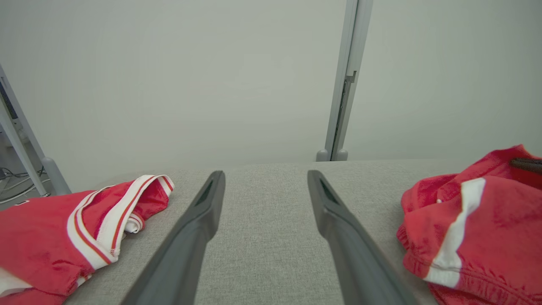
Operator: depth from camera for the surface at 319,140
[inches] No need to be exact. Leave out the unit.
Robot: 29
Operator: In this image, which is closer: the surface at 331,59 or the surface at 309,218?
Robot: surface at 309,218
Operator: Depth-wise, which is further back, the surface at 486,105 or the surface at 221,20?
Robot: surface at 486,105
